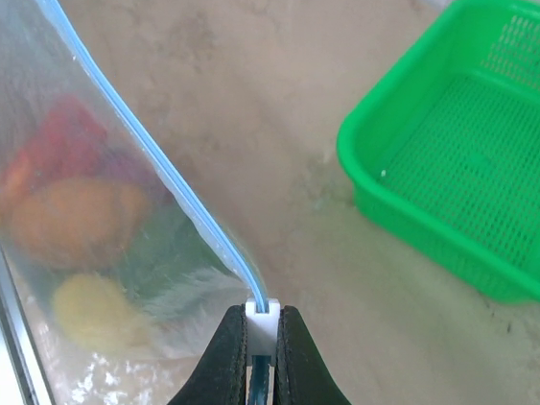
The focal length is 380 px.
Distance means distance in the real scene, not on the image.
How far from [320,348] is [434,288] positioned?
130 mm

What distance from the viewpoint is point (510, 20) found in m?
0.48

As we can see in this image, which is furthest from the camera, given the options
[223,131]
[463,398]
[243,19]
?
[243,19]

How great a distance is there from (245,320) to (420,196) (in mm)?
383

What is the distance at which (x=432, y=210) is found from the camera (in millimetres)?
419

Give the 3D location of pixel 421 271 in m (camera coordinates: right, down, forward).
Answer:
(0.153, 0.069, 0.386)

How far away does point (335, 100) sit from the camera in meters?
0.51

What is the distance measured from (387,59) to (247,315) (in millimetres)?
551

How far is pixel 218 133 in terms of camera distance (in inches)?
18.26

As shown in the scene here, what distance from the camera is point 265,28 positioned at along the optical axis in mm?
578

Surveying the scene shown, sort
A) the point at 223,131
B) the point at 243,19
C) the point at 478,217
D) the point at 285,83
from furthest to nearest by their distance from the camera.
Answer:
1. the point at 243,19
2. the point at 285,83
3. the point at 223,131
4. the point at 478,217

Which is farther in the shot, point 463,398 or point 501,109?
point 501,109

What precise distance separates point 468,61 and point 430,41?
14.3 centimetres

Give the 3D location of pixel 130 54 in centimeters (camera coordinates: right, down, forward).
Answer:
(-20.0, -21.3, 53.2)

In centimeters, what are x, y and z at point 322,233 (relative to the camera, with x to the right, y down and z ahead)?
(5.5, 3.3, 40.1)

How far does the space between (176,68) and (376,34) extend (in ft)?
1.03

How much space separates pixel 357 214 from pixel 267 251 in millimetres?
109

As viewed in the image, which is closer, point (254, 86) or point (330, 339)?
point (330, 339)

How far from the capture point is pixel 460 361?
34.3cm

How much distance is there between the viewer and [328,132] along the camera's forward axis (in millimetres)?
474

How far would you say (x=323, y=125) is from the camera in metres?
0.48

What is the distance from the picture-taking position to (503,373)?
340 millimetres

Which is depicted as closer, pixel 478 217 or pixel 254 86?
pixel 478 217
